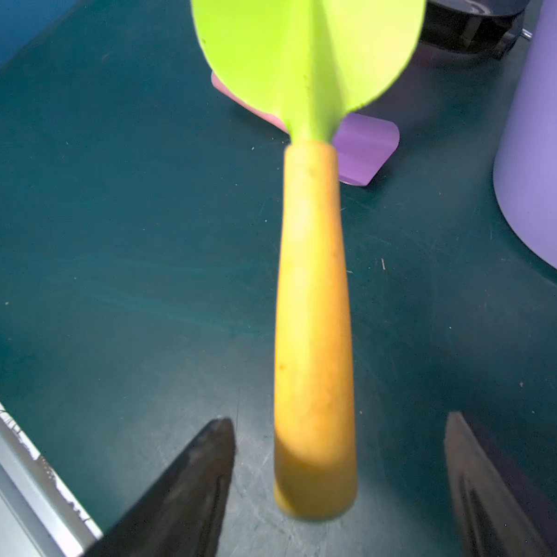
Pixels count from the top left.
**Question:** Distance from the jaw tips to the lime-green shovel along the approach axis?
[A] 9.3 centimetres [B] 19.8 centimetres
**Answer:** [A]

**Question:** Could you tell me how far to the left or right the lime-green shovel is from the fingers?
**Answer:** 1.3 centimetres to the left

